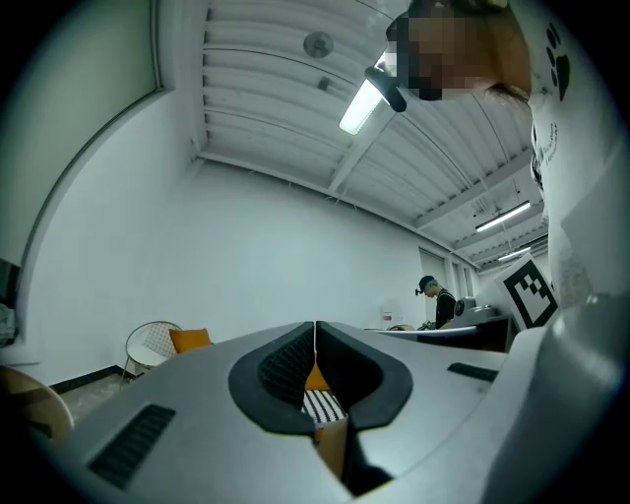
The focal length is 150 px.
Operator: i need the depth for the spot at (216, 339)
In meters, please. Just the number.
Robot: 1.334
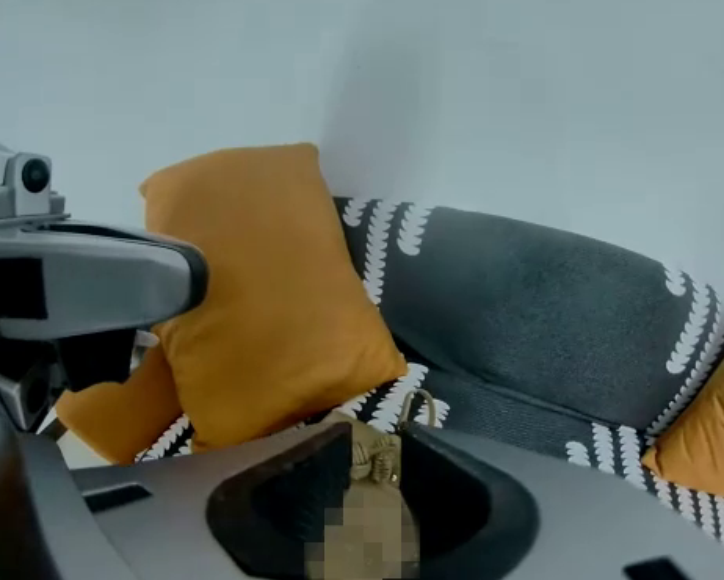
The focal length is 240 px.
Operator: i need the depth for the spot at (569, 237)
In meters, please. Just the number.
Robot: 0.329
